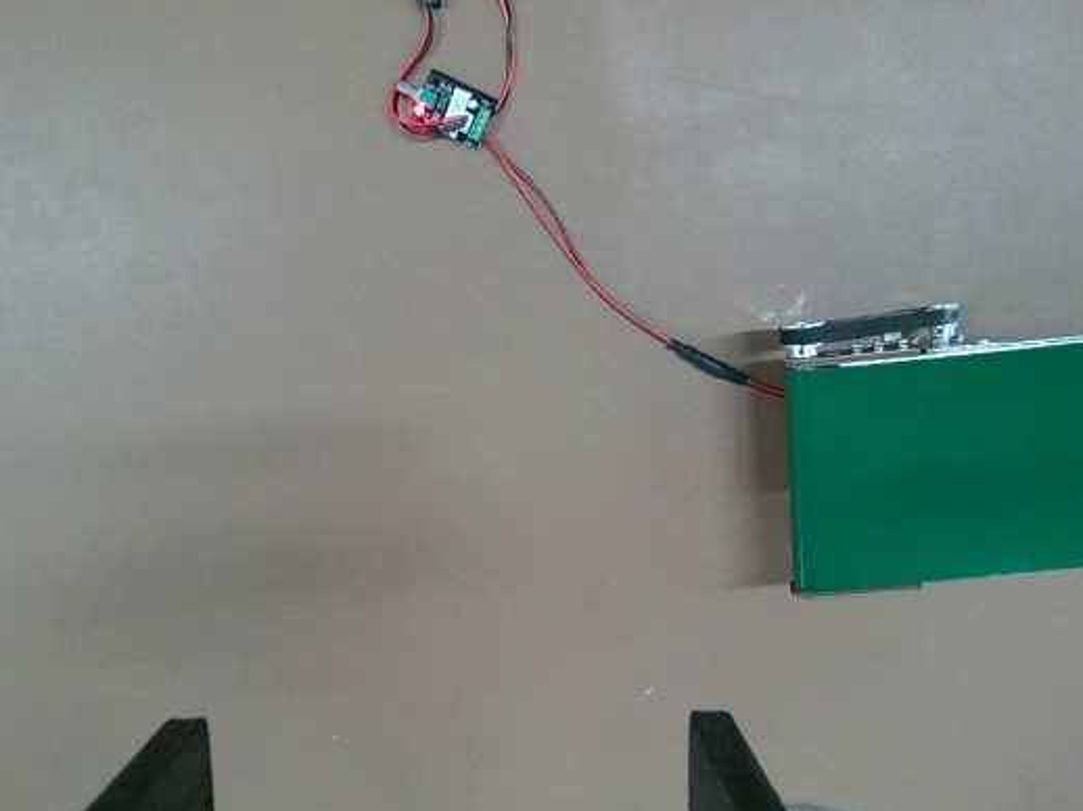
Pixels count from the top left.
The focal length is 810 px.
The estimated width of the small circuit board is 3.4 centimeters.
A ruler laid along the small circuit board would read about 5.1 centimeters.
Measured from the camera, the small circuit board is 53.3 centimeters away.
